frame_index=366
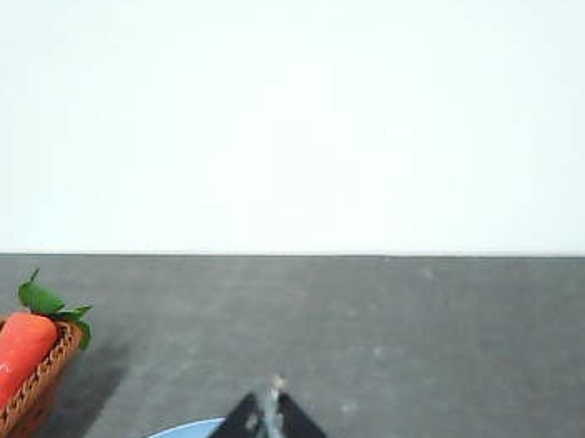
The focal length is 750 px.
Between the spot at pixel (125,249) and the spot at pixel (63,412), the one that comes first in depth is the spot at pixel (63,412).
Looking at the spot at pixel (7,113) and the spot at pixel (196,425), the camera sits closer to the spot at pixel (196,425).
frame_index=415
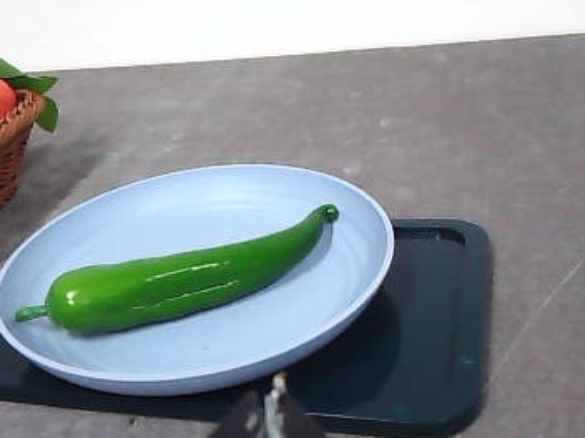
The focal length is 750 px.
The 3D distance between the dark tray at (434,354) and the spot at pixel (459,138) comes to 10 inches.
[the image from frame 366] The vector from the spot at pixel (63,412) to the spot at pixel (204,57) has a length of 15 inches.
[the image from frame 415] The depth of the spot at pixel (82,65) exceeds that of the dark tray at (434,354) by 19 inches.
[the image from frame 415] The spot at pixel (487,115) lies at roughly 22 inches from the camera.
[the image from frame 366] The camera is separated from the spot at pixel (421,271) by 30 inches.
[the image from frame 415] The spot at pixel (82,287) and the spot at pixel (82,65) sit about 20 inches from each other.
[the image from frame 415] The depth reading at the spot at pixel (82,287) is 14 inches.
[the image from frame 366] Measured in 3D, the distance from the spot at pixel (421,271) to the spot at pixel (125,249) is 13 inches.
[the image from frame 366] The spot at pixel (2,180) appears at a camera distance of 34 inches.
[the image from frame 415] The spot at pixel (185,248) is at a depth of 17 inches.
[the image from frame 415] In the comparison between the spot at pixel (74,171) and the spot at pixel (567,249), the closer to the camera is the spot at pixel (567,249).
